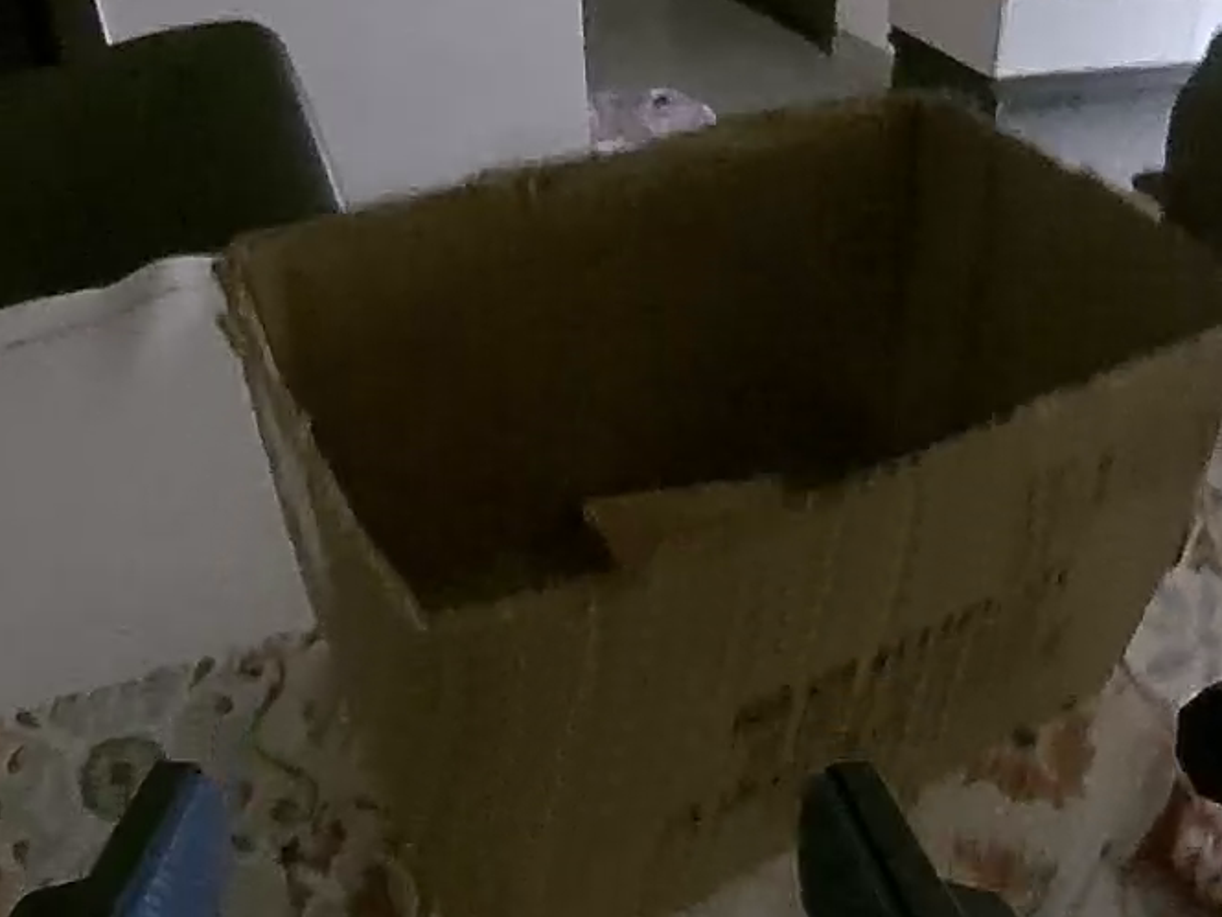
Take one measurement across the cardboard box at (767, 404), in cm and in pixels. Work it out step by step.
Actual span: about 19.7 cm
Edges: (678, 141), (899, 791)
Span in pixels = sqrt((899 - 678)^2 + (791 - 141)^2) = 687 px
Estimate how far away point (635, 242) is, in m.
0.328
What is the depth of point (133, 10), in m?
1.178
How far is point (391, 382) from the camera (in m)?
0.323
